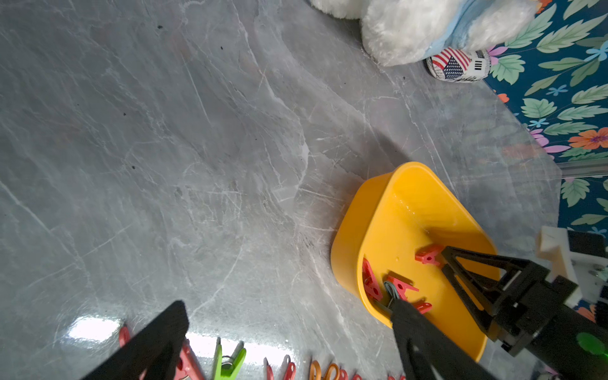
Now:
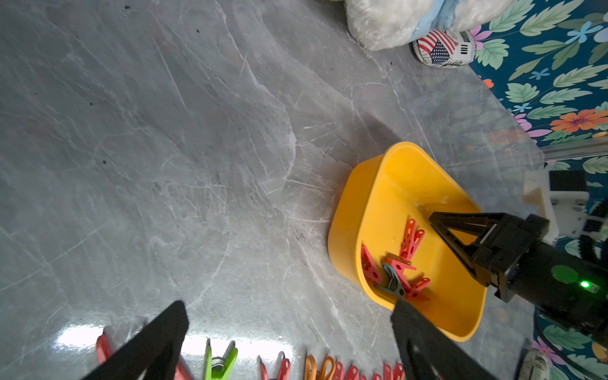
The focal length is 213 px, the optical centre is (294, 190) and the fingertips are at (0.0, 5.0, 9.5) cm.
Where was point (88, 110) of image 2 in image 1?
[121, 120]
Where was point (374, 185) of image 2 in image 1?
[380, 202]
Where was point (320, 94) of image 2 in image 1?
[333, 107]
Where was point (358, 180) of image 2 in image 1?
[365, 196]
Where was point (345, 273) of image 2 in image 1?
[346, 285]
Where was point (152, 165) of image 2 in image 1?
[175, 171]
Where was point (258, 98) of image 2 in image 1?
[275, 110]
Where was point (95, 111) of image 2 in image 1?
[128, 121]
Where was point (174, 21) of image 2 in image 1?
[200, 38]
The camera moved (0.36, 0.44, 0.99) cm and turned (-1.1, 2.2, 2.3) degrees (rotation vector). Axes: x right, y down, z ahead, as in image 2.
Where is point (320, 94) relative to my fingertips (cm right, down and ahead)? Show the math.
Match in image 1: (333, 107)
Lens distortion: small
Without the rotation = (333, 107) rotated by (1.1, -2.2, -2.3) degrees = (321, 101)
Disparity in y = 101 - 94 = 7 px, too small to triangulate
Depth ~ 26.3 cm
Right of the camera ~ 3.2 cm
Down from the camera ~ -11.2 cm
Offset = (right, down, depth) - fingertips = (3.2, -11.2, 26.3) - (0.0, 5.0, 9.5) = (3.2, -16.2, 16.8) cm
Between the fingers? no
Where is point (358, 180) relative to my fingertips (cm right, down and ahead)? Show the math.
Match in image 1: (365, 196)
Lens distortion: small
Without the rotation = (365, 196) rotated by (1.1, -2.2, -2.3) degrees = (356, 189)
Disparity in y = 189 - 180 = 9 px, too small to triangulate
Depth ~ 23.4 cm
Right of the camera = (x - centre x) * depth / focal length = (358 - 294) * 23.4 / 213 = 7.0 cm
Down from the camera = (y - centre y) * depth / focal length = (180 - 190) * 23.4 / 213 = -1.1 cm
Offset = (right, down, depth) - fingertips = (7.0, -1.1, 23.4) - (0.0, 5.0, 9.5) = (7.0, -6.1, 13.9) cm
Between the fingers? no
